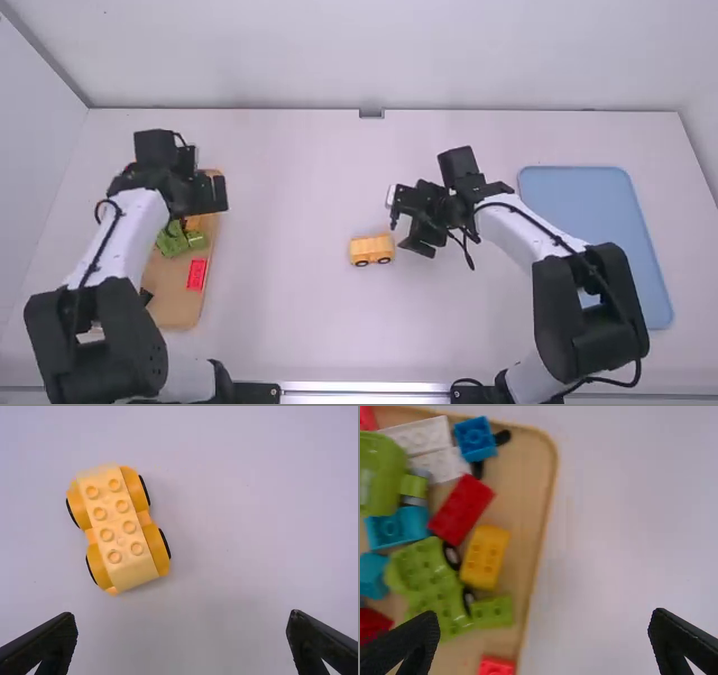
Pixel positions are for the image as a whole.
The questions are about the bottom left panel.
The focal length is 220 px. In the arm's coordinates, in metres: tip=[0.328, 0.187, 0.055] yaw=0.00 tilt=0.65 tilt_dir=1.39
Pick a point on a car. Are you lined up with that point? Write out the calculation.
Car: at (156, 547)
Going straight down, the gripper lands at: (167, 605)
Offset right in the image ≈ -0.010 m
Offset up in the image ≈ 0.044 m
Image right, in the arm's axes = (cos(yaw), sin(yaw)) = (cos(0.00), sin(0.00)) = (1.000, 0.000)
Image up, in the arm's axes = (-sin(yaw), cos(yaw)) = (0.000, 1.000)
Move = offset right * image right + offset up * image up = -0.010 * (1.000, 0.000) + 0.044 * (0.000, 1.000) = (-0.010, 0.044) m
Goal = tip + move = (0.328, 0.187) + (-0.010, 0.044) = (0.318, 0.231) m
Distance to move = sqrt((-0.010)^2 + 0.044^2) = 0.045 m
Lined up (within 0.02 m)? 0.045 >= 0.02, so no
